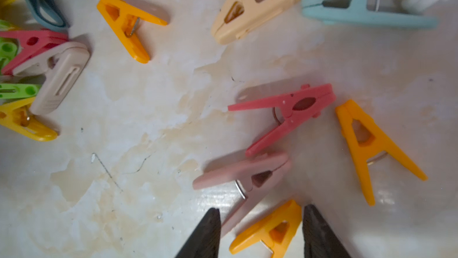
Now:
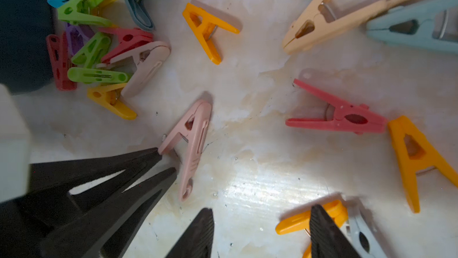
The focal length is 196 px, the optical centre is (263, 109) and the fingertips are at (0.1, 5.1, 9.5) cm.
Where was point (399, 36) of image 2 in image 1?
[334, 11]
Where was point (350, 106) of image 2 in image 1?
[296, 94]
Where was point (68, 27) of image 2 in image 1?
out of view
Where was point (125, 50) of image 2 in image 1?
[30, 57]
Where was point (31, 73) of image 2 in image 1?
out of view
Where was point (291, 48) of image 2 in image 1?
[222, 36]
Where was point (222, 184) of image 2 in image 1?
[166, 204]
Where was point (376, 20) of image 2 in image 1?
out of view
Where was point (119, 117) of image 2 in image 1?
[33, 140]
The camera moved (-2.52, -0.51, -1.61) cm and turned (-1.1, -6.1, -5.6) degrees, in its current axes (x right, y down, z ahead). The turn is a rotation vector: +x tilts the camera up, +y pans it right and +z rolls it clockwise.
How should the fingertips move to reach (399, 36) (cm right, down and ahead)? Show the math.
Match in image 1: (334, 11)
Lens distortion: small
Without the rotation = (334, 11) rotated by (1.1, 6.1, 5.6) degrees = (370, 10)
Shift in x = 370 - 399 = -29 px
Pixels from centre = 370 - 263 = 107 px
Depth = (focal length · move right - pixels from centre · move ahead) / shift = (196 · (-2.52) - 107 · (-1.61)) / (-29) = (-493.92 - (-172.27)) / (-29) = -321.65 / (-29) = 11.1 cm
Right of the camera ≈ 7.8 cm
Down from the camera ≈ -3.9 cm
From the fingertips = (right, down, depth) - fingertips = (7.8, -3.9, 11.1) - (0.1, 5.1, 9.5) = (7.7, -9.0, 1.6) cm
Would closing now pinch that exact spot? no
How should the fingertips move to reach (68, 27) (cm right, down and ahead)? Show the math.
Match in image 1: out of view, so can't triangulate
Depth by eye ≈ 19.7 cm
Right of the camera ≈ -19.7 cm
Down from the camera ≈ -7.6 cm
From the fingertips = (right, down, depth) - fingertips = (-19.7, -7.6, 19.7) - (0.1, 5.1, 9.5) = (-19.8, -12.7, 10.2) cm
Would closing now pinch that exact spot? no
